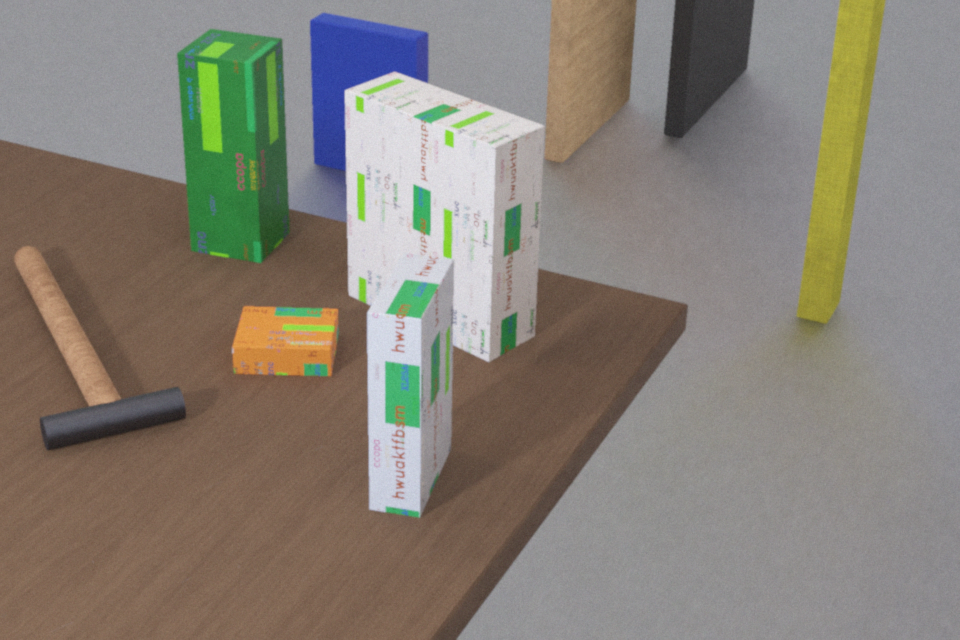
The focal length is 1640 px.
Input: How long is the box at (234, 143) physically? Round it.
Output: 0.2 metres
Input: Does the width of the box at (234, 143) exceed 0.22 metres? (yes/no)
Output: No
